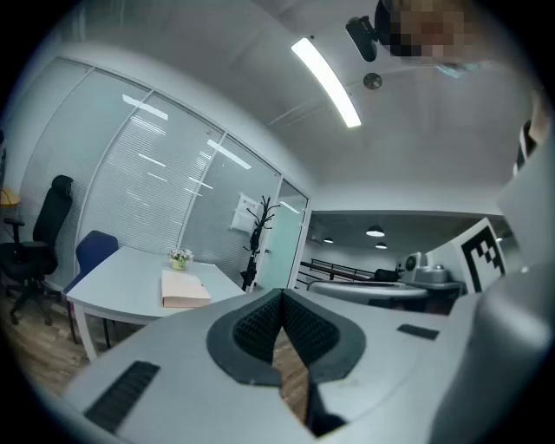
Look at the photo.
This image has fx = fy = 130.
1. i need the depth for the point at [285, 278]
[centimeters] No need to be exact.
238 cm.
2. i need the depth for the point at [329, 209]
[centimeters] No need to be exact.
249 cm.
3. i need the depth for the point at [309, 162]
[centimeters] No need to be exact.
271 cm.
